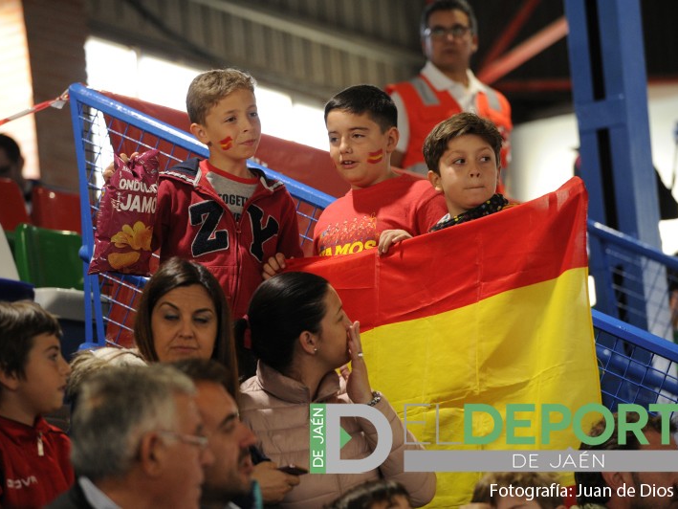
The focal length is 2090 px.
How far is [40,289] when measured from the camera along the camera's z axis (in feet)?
30.6

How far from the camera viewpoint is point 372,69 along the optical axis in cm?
2988

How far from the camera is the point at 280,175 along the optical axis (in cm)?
787

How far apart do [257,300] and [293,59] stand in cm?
2117

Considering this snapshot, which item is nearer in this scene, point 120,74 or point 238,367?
point 238,367

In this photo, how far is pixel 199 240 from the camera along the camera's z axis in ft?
23.6

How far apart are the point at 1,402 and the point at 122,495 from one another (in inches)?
67.9

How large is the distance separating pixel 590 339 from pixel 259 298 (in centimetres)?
103

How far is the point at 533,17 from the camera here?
30699 mm

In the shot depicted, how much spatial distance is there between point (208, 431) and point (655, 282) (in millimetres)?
6923

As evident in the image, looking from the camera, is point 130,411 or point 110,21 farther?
point 110,21

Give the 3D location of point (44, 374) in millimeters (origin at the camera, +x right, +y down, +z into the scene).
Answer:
(-851, 347, 6034)

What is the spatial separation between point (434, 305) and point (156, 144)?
193cm

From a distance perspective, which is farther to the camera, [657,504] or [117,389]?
[657,504]

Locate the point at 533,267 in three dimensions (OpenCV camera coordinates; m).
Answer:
(0.60, 0.04, 6.49)

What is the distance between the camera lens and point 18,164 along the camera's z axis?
1357cm

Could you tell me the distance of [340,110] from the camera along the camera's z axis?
25.1 feet

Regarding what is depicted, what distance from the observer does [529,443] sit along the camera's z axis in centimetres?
621

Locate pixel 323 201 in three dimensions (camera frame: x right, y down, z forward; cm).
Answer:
(-6, -20, 783)

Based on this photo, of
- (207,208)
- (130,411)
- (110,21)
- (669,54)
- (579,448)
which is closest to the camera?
(130,411)

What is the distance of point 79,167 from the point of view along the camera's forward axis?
8021 mm

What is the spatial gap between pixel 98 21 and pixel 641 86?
10.9m

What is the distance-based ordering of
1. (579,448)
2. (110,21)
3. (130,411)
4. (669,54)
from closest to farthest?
(130,411) < (579,448) < (110,21) < (669,54)
